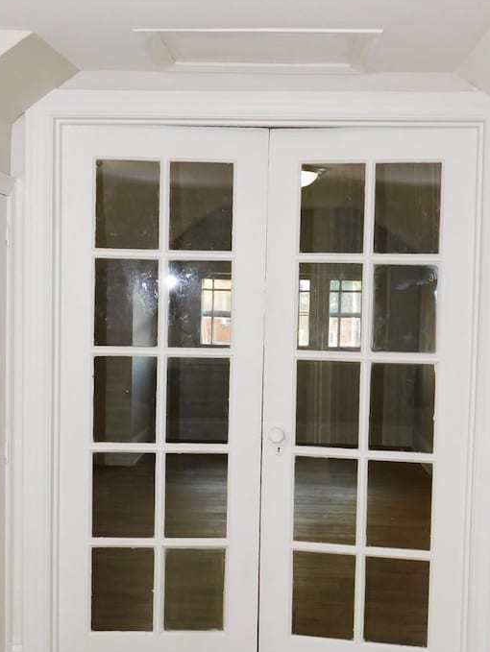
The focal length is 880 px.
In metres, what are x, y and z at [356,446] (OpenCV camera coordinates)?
(0.42, 0.45, 3.27)

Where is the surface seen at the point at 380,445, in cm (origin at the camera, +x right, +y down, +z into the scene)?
(50, 44, 325)

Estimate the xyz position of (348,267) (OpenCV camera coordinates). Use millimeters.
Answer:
(380, -216, 3261)

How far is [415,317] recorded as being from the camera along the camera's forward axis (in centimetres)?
322

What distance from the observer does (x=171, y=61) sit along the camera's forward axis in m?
3.00

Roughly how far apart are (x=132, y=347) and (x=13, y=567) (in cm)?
91

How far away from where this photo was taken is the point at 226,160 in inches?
128

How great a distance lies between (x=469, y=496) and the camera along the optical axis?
3.16 meters

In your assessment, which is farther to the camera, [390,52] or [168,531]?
[168,531]

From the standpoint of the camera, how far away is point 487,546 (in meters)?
3.11

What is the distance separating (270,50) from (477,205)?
91cm

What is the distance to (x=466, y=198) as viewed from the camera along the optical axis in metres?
3.16

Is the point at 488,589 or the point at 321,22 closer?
the point at 321,22

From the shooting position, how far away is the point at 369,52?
282cm

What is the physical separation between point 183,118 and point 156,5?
0.77 metres

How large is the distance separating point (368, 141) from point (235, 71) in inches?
21.3

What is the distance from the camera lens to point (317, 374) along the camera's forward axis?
10.8ft

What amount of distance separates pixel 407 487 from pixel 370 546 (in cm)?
27

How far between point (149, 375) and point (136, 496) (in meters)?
0.46

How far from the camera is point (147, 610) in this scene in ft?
10.9
